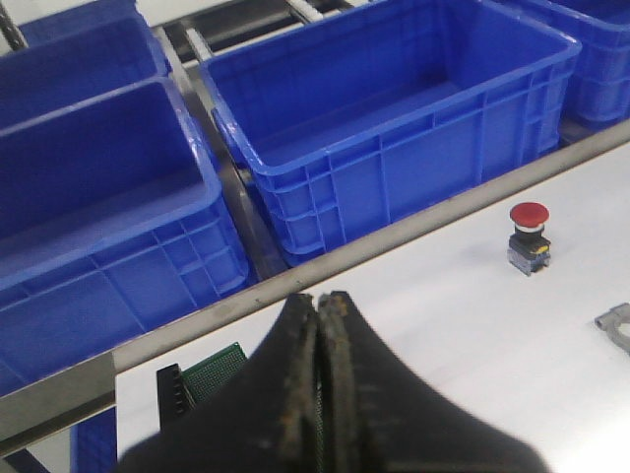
front-most of point column 118, row 106, point column 203, row 396: Point column 203, row 396
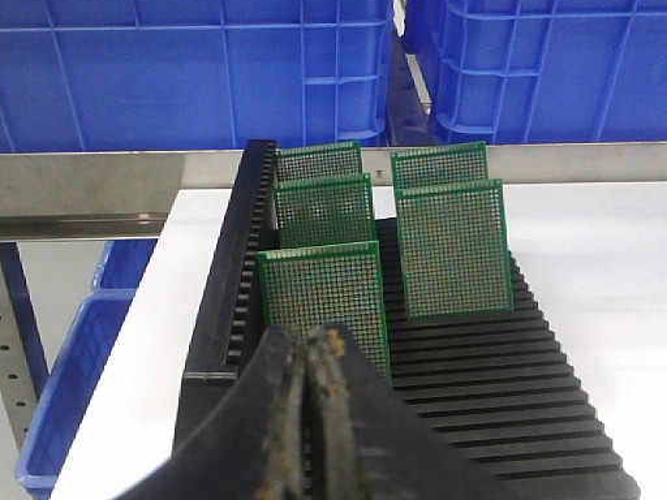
front-most of point column 254, row 439, point column 140, row 352: Point column 254, row 439
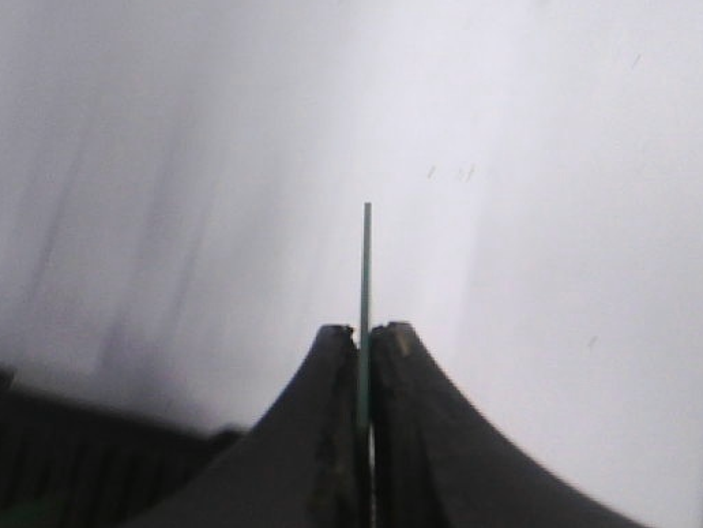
front-most of point column 442, row 96, point column 358, row 409: Point column 358, row 409
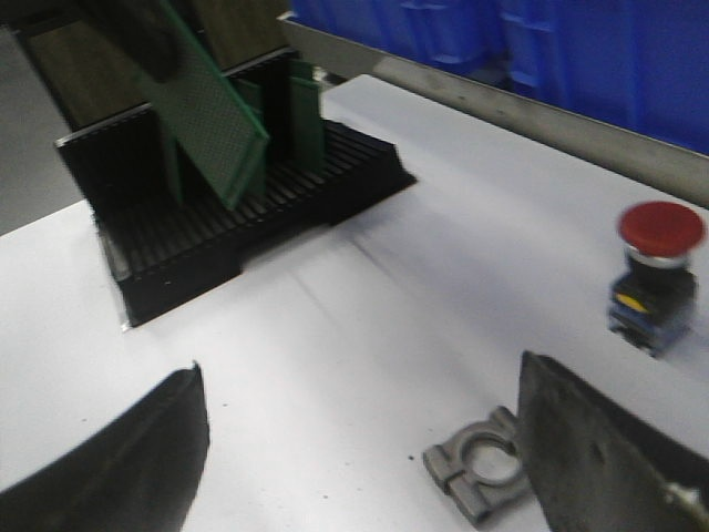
front-most of point column 386, row 375, point column 616, row 99: Point column 386, row 375
